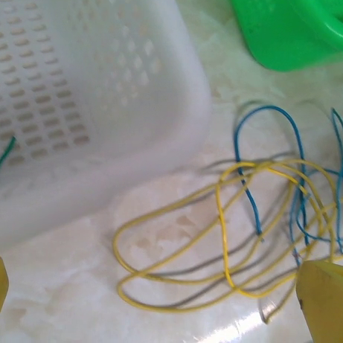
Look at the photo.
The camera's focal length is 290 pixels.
The axial distance from the jaws to the white perforated plastic basket located at [140, 97] is 99 millimetres.
In the gripper's frame, the white perforated plastic basket located at [140, 97] sits relative to its pointing line, up or down, at 34 millimetres up.
With respect to the gripper tips, the lateral displacement of the white perforated plastic basket located at [140, 97] is 7 millimetres to the left.
